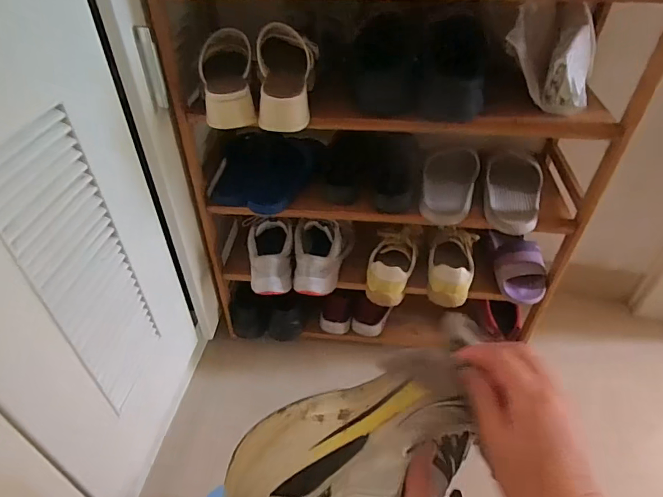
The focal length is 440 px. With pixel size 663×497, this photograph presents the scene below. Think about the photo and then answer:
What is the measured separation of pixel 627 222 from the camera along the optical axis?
3.484 feet

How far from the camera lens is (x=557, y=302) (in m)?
1.222

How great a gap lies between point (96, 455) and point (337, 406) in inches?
20.02

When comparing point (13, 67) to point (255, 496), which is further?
point (13, 67)

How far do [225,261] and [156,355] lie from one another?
27.8 centimetres

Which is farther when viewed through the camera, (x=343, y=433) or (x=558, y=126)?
(x=558, y=126)

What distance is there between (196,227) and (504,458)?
0.670 metres

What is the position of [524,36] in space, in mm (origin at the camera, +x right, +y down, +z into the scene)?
(290, -320, 677)

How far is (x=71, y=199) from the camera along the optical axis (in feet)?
1.751

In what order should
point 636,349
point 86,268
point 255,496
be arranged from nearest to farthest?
point 255,496 < point 86,268 < point 636,349

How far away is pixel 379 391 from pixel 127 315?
0.485 m

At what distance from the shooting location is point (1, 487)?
1.579 feet

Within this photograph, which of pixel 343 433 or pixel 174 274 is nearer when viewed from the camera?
pixel 343 433

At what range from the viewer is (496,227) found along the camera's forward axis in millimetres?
792

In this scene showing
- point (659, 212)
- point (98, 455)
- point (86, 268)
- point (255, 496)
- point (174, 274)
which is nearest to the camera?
point (255, 496)

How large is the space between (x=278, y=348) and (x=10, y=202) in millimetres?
703

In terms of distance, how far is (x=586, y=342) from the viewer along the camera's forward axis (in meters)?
1.181

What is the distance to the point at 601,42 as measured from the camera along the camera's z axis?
0.756 m

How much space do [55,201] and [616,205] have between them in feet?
3.662

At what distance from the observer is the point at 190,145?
747 mm

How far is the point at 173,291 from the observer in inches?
32.89

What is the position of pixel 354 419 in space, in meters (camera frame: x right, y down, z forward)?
(0.017, 0.127, 0.331)

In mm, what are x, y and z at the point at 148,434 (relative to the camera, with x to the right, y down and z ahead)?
(-342, 346, 817)
